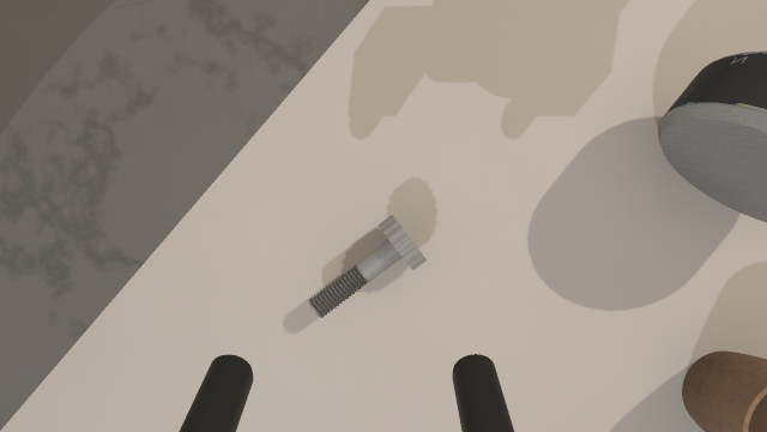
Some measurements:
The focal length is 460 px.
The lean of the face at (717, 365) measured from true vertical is 7°.
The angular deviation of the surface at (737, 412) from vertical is 1°.
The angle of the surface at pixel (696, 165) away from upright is 0°.
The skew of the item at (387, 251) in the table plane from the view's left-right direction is 37°.
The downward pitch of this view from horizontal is 89°.
